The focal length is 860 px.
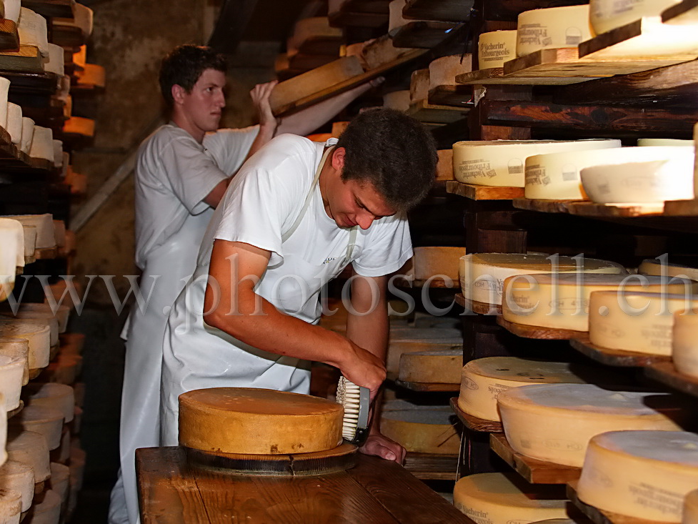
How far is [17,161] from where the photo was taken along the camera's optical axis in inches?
133

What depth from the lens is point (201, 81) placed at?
4.29 metres

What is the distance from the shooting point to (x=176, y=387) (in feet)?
9.98

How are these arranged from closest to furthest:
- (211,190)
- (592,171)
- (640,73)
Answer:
(592,171) < (640,73) < (211,190)

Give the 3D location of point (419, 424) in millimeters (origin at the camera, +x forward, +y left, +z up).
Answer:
(3605, -293, -679)

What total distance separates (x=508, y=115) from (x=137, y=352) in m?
2.16

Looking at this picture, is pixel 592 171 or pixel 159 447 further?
pixel 159 447

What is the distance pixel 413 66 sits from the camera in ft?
14.6

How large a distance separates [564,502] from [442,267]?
1284 mm

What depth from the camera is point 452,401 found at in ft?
8.99

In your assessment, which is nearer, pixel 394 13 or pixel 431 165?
pixel 431 165

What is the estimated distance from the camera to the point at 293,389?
3.24 m

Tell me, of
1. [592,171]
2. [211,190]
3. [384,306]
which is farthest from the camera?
[211,190]

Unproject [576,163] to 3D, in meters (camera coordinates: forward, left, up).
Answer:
(2.10, -0.55, 0.24)

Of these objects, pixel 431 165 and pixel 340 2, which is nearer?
pixel 431 165

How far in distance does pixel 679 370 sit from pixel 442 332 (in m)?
2.42

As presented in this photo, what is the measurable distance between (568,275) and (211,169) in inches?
84.8

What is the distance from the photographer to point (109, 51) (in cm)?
641

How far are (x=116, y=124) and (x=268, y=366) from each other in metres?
3.87

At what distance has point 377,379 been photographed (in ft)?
8.69

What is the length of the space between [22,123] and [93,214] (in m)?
3.24

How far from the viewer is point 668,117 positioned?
2870 millimetres

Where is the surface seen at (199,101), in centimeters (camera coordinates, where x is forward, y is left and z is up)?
(429, 75, 80)
